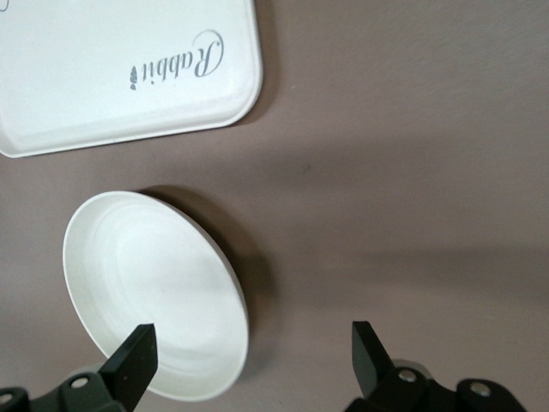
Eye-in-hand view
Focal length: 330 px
For this image, determine the depth of the surface at <5, 111>. Answer in a sentence. The surface at <5, 111> sits about 31.2 cm away.
Check whether the distance from the camera to the surface at <130, 51> is below 30 cm. Reply YES or NO. YES
What's the distance to the surface at <23, 224> from the camera position? Tell me briefly. Depth: 36.5 cm.
What is the depth value of the surface at <62, 337>? Tell me briefly. Looks like 40.9 cm.
Please report the distance between the lens and the surface at <501, 236>. Tell me briefly. Roughly 18.0 cm.
Estimate the distance between the camera and the surface at <211, 200>. Tell me briefly. Approximately 25.5 cm.
What's the distance from my viewpoint to the surface at <505, 225>? Tell me briefly. Maybe 17.8 cm.
